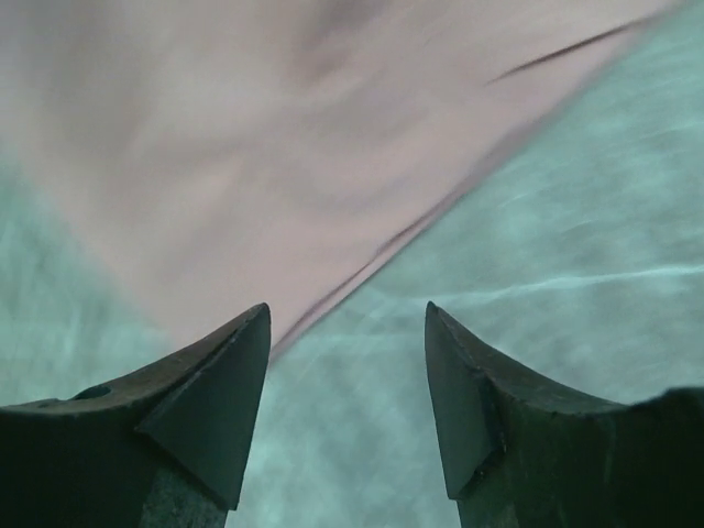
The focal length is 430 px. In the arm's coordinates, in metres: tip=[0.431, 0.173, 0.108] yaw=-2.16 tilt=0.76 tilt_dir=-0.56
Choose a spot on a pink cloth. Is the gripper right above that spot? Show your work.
Pink cloth: pixel (243, 153)
Spot straight below the gripper: (357, 275)
Gap right in the picture ~ -0.063 m
Gap up in the picture ~ 0.067 m
Picture right, in the arm's axes = (cos(yaw), sin(yaw)) = (cos(-2.16), sin(-2.16)) = (-0.556, -0.831)
Picture up, in the arm's axes = (-sin(yaw), cos(yaw)) = (0.831, -0.556)
Move = gap right * picture right + gap up * picture up = -0.063 * (-0.556, -0.831) + 0.067 * (0.831, -0.556) = (0.091, 0.015) m
Target = tip + move = (0.431, 0.173) + (0.091, 0.015) = (0.522, 0.188) m
Distance to move = sqrt(0.091**2 + 0.015**2) = 0.092 m
Lined up (within 0.02 m)? 0.092 >= 0.02, so no
